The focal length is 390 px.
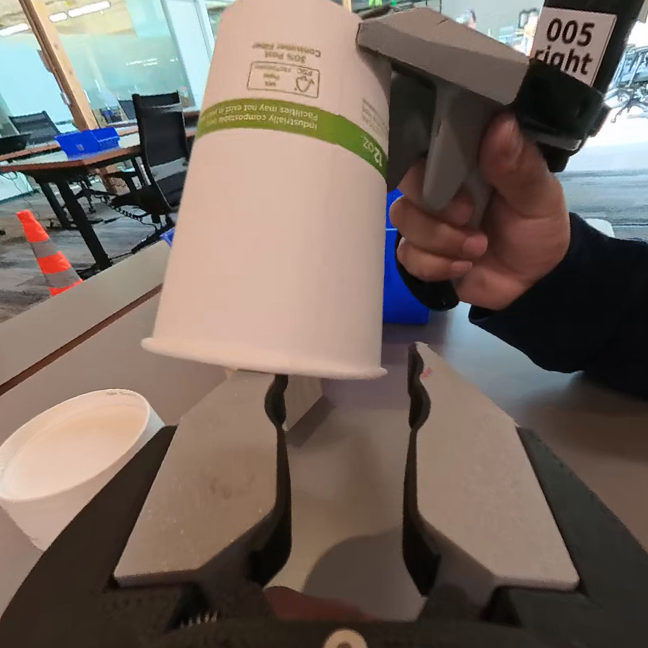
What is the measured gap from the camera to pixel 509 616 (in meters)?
0.05

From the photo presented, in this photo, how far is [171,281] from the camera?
122mm

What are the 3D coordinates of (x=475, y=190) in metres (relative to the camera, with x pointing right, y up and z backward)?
(0.076, 0.064, -0.204)

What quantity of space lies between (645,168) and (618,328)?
168.04 inches

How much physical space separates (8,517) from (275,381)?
11.39 inches

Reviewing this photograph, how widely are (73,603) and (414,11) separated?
172mm

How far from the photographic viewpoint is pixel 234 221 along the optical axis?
116 millimetres

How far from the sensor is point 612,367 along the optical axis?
0.27m

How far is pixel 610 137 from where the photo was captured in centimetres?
456.3

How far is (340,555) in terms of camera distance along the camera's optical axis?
206mm

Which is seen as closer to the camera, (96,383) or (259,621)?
(259,621)

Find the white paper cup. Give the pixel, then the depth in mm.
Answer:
(281, 196), 115 mm

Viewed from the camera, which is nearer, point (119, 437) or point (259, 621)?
point (259, 621)

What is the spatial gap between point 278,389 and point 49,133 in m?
6.27

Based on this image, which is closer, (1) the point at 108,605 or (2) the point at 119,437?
(1) the point at 108,605

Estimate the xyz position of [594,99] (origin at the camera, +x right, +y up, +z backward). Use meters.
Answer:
(0.110, 0.089, -0.167)

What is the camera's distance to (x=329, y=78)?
0.13 meters

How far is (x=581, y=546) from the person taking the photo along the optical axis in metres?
0.06
